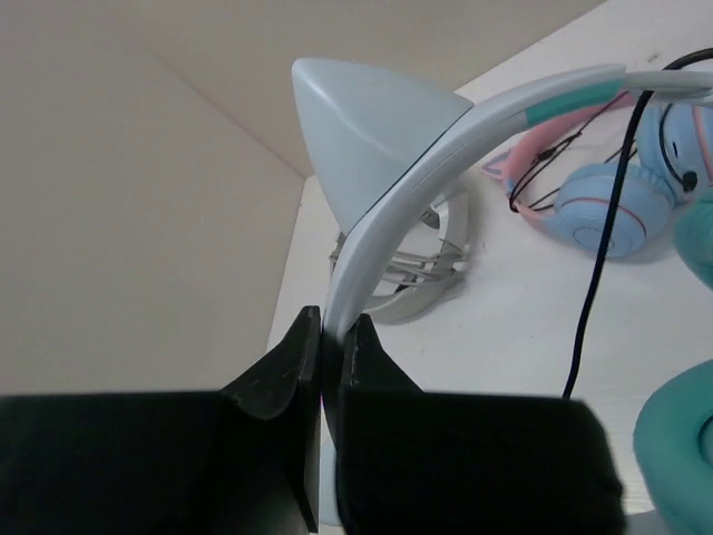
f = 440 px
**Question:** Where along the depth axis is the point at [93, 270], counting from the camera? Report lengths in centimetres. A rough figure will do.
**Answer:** 51 centimetres

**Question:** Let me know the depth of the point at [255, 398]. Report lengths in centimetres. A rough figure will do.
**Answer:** 7 centimetres

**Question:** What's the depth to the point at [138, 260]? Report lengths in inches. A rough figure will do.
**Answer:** 22 inches

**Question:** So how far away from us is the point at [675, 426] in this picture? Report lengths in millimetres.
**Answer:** 156 millimetres

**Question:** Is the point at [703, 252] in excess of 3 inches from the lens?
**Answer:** yes

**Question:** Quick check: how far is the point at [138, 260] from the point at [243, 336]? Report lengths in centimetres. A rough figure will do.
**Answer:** 18 centimetres

